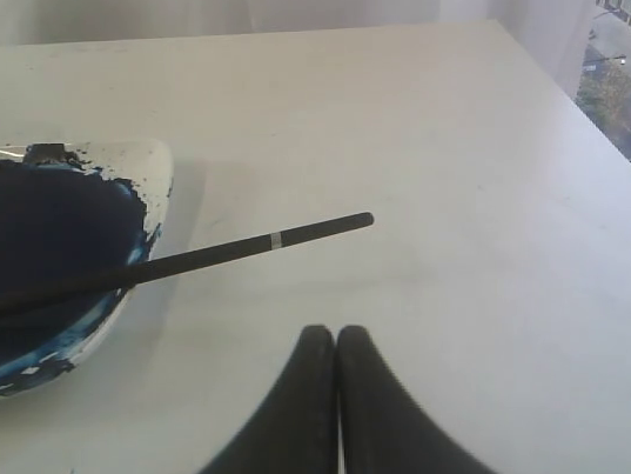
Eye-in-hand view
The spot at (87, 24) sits 0.739 metres from the camera.
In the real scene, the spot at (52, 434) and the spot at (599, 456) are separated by 0.251 metres, point to point.
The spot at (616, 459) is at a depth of 0.258 metres.
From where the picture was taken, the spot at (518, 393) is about 0.286 metres away.
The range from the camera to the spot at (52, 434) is 0.282 metres.
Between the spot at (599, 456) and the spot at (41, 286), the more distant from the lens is the spot at (41, 286).
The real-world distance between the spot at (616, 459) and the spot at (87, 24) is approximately 0.739 metres.
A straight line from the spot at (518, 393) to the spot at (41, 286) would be 0.262 metres long.
